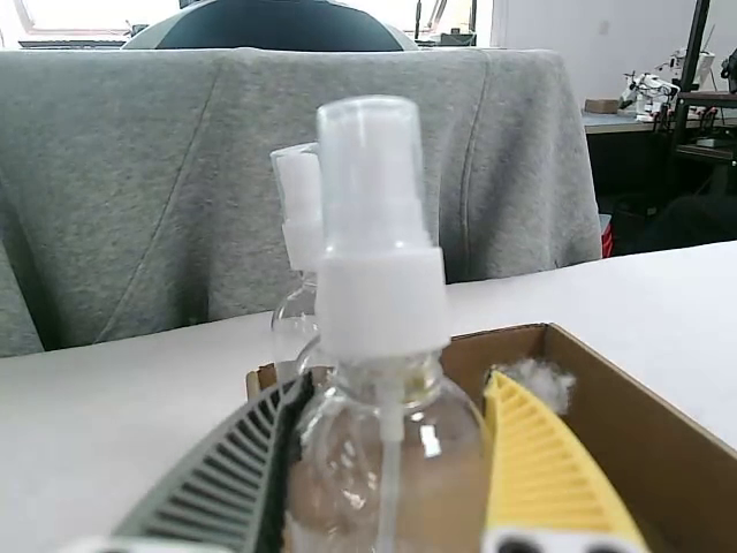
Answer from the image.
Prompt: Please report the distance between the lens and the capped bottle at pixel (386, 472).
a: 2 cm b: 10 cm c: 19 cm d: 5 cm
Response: b

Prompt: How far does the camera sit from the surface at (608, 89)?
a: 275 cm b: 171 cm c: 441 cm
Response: a

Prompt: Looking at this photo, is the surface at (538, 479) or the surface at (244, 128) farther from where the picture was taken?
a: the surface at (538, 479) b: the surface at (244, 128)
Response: b

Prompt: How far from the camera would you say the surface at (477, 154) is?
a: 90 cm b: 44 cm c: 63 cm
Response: b

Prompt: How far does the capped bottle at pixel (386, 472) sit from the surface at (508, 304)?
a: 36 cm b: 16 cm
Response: a

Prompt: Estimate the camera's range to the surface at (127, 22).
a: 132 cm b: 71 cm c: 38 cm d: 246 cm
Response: d

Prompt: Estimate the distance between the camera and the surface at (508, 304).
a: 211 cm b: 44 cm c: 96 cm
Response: b

